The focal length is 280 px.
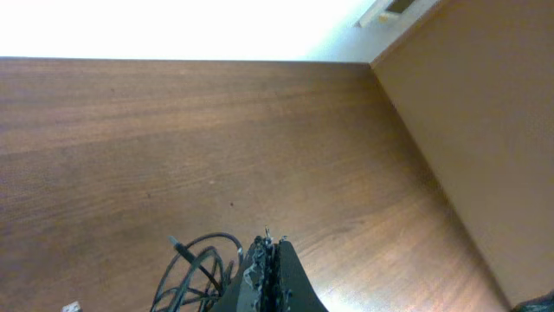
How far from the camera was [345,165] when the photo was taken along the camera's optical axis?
64.4 centimetres

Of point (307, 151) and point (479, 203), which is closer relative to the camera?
point (307, 151)

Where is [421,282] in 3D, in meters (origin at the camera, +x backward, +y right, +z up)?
(-0.603, 0.310, -0.272)

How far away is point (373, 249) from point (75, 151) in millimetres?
547

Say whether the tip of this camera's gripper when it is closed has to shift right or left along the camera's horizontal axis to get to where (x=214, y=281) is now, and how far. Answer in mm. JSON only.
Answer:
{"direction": "left", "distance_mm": 86}

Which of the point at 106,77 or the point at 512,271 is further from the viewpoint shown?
the point at 512,271

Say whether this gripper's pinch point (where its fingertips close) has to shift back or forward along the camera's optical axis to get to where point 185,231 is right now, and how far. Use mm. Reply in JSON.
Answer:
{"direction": "forward", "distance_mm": 309}

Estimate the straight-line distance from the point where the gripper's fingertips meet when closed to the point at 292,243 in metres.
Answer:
0.41

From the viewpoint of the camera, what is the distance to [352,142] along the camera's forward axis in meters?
0.69

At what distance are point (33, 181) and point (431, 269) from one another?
752 millimetres

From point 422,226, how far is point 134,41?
2.405 ft

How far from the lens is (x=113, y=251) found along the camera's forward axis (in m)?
0.35

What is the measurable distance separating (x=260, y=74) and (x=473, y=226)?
2.350ft

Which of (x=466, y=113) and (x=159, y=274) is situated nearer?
(x=159, y=274)

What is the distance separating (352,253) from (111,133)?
18.40 inches

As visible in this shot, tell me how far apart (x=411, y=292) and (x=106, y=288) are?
553mm

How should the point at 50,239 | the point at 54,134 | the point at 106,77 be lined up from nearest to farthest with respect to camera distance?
the point at 50,239, the point at 54,134, the point at 106,77

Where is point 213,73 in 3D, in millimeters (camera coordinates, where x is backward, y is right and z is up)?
(-565, -129, 167)

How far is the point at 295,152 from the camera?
1.909 feet

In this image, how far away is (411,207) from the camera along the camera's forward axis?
70.1cm

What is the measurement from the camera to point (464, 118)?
75.8cm

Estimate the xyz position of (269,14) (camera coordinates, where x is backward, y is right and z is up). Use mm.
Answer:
(-530, -15, 269)

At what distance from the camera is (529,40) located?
25.10 inches

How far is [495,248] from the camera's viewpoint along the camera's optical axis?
749mm

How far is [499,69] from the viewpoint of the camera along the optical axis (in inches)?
26.97

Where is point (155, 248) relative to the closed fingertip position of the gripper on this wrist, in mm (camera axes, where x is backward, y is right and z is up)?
(-281, -164, -90)

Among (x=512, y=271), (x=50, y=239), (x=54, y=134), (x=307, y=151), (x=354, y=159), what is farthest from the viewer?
(x=512, y=271)
